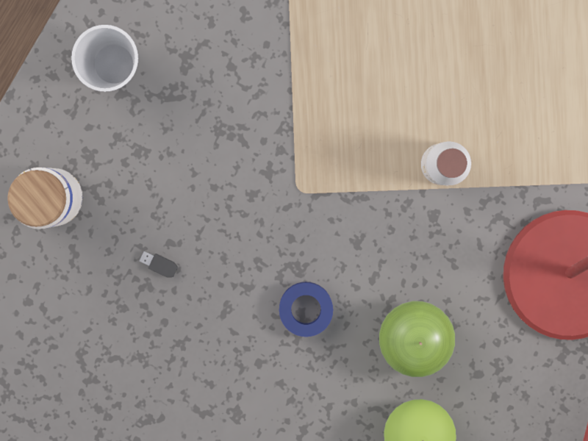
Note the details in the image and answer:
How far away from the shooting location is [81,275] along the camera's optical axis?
5.229 ft

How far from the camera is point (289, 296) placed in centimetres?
157.6

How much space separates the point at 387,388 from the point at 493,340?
0.413 ft

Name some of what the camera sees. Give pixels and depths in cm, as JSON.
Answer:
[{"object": "jar", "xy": [45, 198], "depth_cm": 147.5}, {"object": "cup", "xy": [104, 58], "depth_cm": 158.3}]

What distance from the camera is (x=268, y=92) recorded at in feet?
5.212

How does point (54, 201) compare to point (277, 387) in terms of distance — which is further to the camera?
point (277, 387)

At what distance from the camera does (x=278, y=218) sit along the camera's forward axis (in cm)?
159.2

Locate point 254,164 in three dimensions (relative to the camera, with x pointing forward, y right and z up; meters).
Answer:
(1.591, -0.042, 0.061)

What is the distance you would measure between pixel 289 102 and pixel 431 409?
0.360 metres

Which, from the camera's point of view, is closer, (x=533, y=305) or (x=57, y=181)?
(x=57, y=181)

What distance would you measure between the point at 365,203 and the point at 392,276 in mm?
84

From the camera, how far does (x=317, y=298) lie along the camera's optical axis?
5.170 ft

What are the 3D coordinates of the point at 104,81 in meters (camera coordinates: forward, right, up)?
(1.580, -0.204, 0.149)

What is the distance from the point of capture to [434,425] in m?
1.533

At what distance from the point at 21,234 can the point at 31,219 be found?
4.79 inches

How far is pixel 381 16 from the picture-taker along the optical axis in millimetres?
1584

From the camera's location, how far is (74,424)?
5.243 feet
